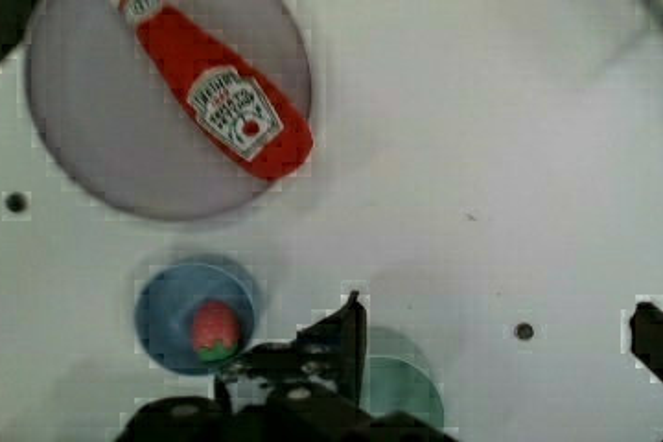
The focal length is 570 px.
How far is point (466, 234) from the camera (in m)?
0.528
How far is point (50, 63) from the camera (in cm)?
45.5
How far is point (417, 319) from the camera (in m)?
0.518
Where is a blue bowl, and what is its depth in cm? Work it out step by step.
Location: (223, 288)
Edges: (135, 315), (255, 315)
Apparent span = 255 − 135 = 120 px
Actual span ≈ 9.8 cm
Distance from the camera = focal length × actual span ÷ apparent span = 570 × 9.8 ÷ 120 = 46.5 cm
